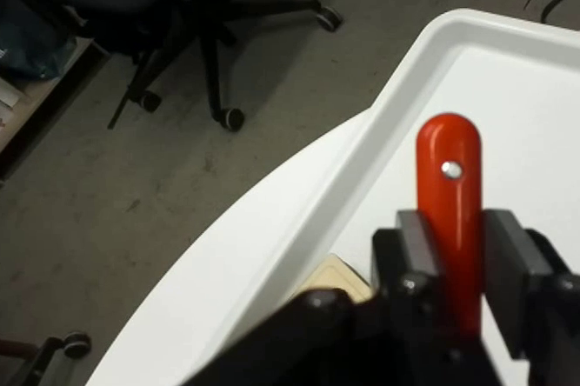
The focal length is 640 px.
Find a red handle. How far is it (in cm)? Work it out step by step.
Position in the image: (449, 143)
Endpoints: (428, 225), (481, 224)
Span in the image = √((481 − 428)² + (225 − 224)²) = 53 px
Actual span ≈ 1.3 cm
Depth = focal length × actual span / span in the image = 640 × 1.3 / 53 = 15.7 cm
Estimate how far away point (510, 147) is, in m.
0.461
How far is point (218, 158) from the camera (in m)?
1.998
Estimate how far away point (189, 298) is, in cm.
55.2
